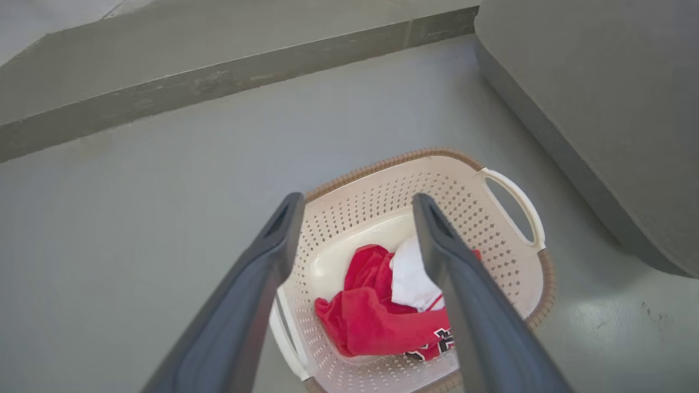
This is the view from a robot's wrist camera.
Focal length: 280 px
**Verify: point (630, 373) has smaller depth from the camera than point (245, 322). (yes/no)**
No

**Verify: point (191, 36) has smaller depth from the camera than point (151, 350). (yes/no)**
No

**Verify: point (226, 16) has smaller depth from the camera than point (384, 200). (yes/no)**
No

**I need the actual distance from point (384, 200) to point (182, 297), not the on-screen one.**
approx 32.9 cm

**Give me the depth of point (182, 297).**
Roughly 39.9 cm from the viewpoint.

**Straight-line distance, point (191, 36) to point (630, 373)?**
96.4 cm or so.

